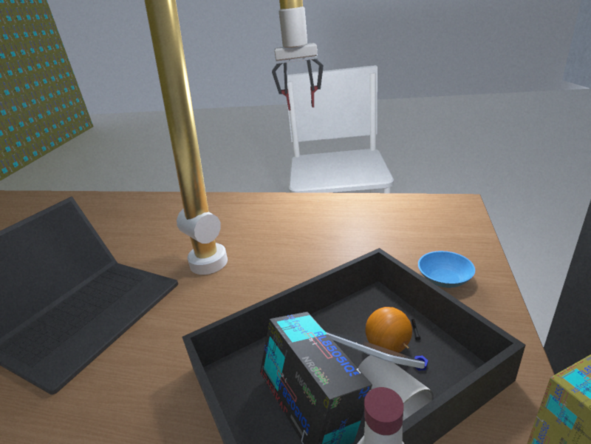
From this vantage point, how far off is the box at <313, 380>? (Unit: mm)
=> The depth is 455 mm.
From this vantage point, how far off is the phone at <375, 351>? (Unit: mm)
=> The depth is 471 mm.
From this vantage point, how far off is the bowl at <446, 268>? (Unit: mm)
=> The depth is 780 mm.
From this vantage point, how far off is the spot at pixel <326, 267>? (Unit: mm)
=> The depth is 834 mm.
